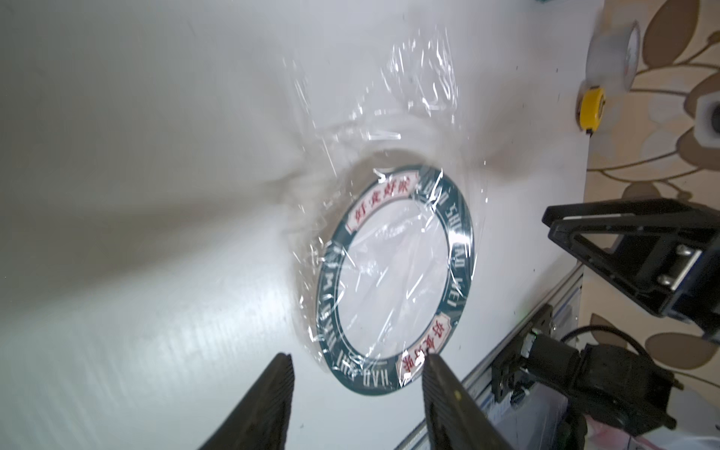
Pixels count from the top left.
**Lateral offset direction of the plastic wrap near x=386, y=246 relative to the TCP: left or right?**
right

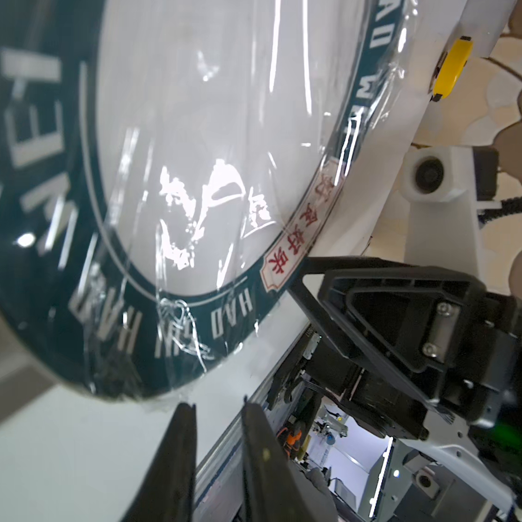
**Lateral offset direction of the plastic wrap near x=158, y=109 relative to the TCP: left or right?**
left

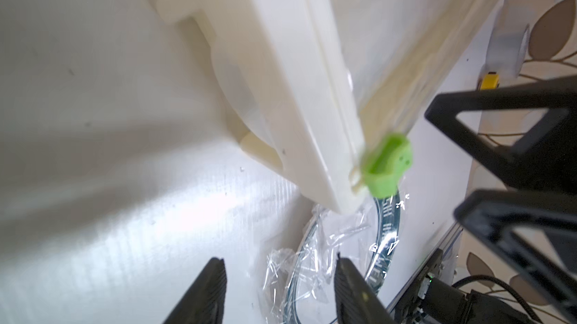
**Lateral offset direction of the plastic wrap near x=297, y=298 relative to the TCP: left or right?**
right

